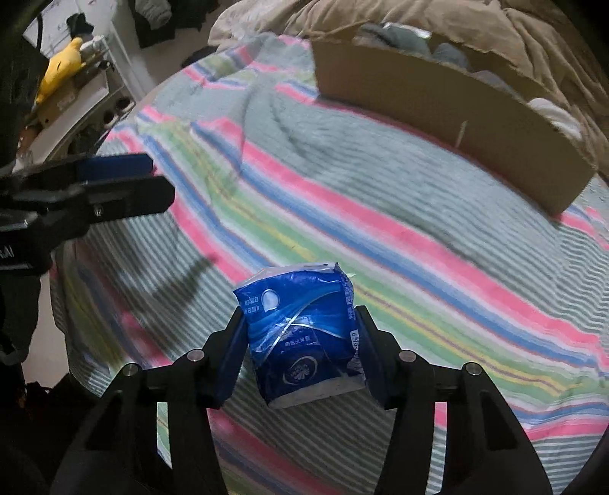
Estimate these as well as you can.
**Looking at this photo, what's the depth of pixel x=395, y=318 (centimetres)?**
The distance from the camera to pixel x=395, y=318 is 12.4 cm.

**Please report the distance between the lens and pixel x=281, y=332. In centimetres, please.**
From where the picture was taken, pixel x=281, y=332 is about 10.6 cm away.

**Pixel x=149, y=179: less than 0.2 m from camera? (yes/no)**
yes

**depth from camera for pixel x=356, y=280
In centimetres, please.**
The distance between the lens and pixel x=356, y=280 is 13.9 cm.

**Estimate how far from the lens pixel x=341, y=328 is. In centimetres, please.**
Along the camera's viewing axis, pixel x=341, y=328 is 10.5 cm out.

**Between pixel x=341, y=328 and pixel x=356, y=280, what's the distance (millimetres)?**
Going straight from pixel x=341, y=328 to pixel x=356, y=280 covers 41 mm.

